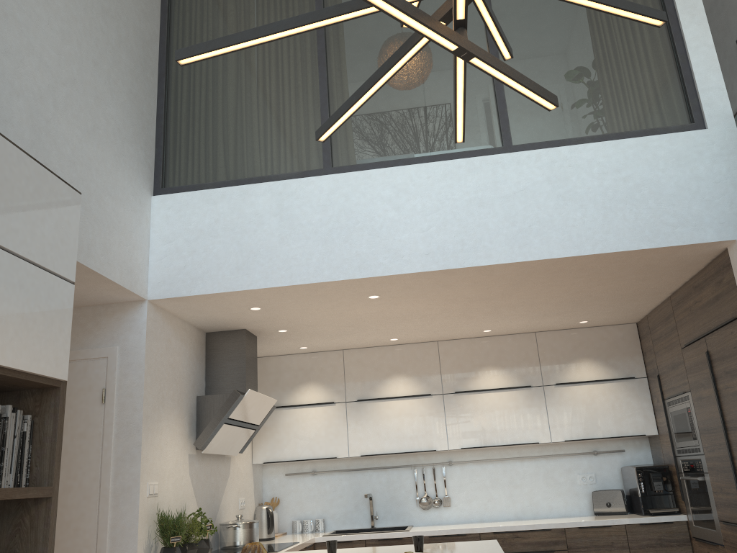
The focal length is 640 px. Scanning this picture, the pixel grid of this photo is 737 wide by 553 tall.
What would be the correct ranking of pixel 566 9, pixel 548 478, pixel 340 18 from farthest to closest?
pixel 548 478, pixel 566 9, pixel 340 18

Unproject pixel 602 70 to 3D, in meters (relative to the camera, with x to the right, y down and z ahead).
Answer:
(1.48, -1.30, 4.03)

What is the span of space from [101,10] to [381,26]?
69.6 inches

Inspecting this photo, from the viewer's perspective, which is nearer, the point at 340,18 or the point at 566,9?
the point at 340,18

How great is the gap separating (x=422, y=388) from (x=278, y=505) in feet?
5.51

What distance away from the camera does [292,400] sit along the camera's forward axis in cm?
573

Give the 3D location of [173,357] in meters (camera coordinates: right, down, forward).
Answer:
(-1.29, 0.54, 4.22)

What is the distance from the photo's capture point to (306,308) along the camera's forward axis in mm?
4361

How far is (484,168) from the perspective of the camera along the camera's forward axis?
12.7ft

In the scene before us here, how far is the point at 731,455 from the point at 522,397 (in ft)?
5.94

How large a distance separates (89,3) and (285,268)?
1.85 meters

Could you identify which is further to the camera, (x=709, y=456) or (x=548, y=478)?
(x=548, y=478)

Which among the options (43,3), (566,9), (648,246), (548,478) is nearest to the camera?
(43,3)

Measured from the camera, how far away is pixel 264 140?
4203mm

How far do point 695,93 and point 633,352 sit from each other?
2393 millimetres

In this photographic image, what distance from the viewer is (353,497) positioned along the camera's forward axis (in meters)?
5.72

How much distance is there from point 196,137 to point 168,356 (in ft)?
4.80

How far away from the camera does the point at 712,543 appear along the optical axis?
432 centimetres

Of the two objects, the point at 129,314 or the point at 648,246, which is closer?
the point at 648,246

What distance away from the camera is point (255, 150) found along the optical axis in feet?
13.7

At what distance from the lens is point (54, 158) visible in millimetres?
3094

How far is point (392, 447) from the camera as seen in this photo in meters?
5.50

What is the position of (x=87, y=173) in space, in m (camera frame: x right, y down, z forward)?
(-1.49, -0.55, 3.38)
